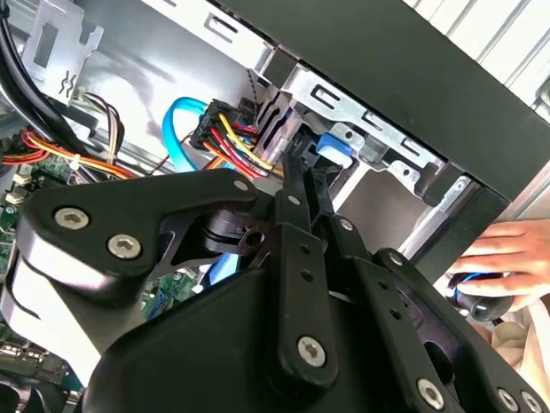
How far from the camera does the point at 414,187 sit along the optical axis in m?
0.173

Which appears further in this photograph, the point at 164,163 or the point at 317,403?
the point at 164,163

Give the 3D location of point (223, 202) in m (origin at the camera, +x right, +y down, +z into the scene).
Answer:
(-0.015, -0.001, 0.101)

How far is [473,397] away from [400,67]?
4.31 inches

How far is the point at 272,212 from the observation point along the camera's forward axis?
11.3 centimetres

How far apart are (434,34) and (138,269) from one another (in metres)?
0.129

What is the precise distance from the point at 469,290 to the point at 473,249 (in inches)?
1.85

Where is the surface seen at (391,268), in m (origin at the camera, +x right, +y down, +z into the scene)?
(0.037, 0.020, 0.113)

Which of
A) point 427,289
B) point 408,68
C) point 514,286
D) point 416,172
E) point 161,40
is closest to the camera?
point 427,289

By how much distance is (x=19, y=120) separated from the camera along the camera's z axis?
0.245m

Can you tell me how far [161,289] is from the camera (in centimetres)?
35.3

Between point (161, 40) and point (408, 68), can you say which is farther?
point (161, 40)

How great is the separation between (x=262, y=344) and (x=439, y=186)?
128 mm

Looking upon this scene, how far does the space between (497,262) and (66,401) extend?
1.495 feet

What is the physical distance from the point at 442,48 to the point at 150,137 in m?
0.246

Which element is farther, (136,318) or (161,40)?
(161,40)

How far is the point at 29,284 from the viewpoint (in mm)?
71

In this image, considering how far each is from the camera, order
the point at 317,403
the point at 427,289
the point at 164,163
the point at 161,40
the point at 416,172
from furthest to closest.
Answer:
1. the point at 164,163
2. the point at 161,40
3. the point at 416,172
4. the point at 427,289
5. the point at 317,403

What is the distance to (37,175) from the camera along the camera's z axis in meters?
0.287

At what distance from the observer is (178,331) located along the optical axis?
64mm

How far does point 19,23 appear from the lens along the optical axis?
0.245 metres

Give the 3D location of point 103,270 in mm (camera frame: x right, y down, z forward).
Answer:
(-32, 12, 64)

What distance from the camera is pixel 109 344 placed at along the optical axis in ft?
0.208
